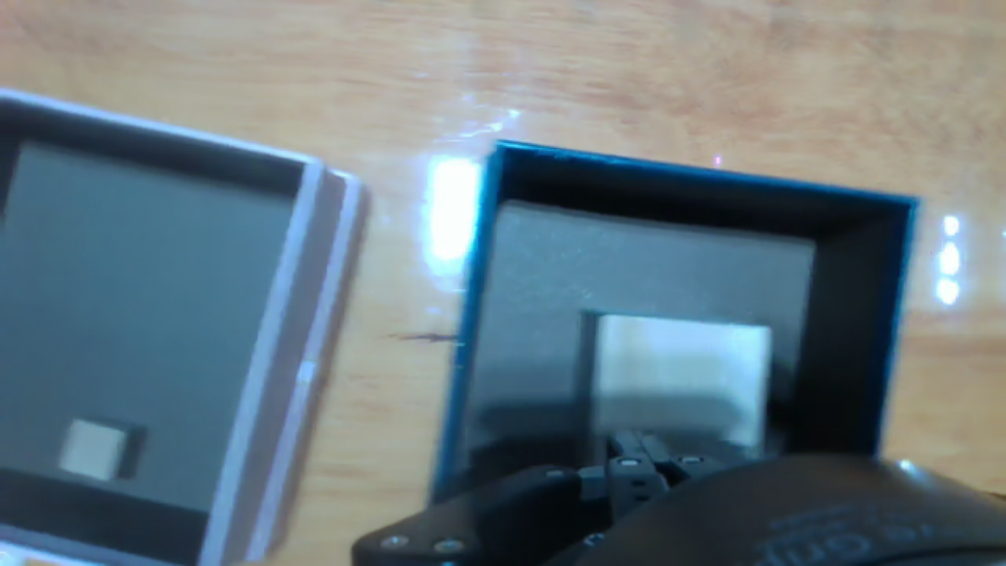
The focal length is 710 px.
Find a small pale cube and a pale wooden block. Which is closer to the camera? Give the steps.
Small pale cube: at (96, 441), depth ≈ 27.5 cm
Pale wooden block: at (682, 370), depth ≈ 24.3 cm
Compare the depths: 24.3 < 27.5
Answer: pale wooden block
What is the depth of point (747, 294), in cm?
30.8
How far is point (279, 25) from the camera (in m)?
0.311
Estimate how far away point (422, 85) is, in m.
0.313
